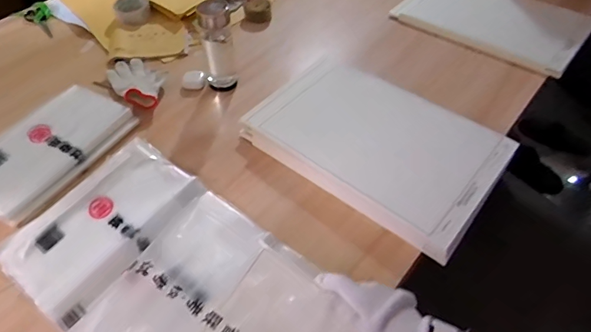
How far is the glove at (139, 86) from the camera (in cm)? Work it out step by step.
Edge pixels: (106, 70), (158, 103)
Physical span ≈ 13.4 cm
Span in pixels = √((158 - 106)² + (103 - 70)²) = 62 px
Focal length ≈ 430 px
Distance from the camera = focal length × physical span / span in pixels = 430 × 13.4 / 62 = 92.9 cm
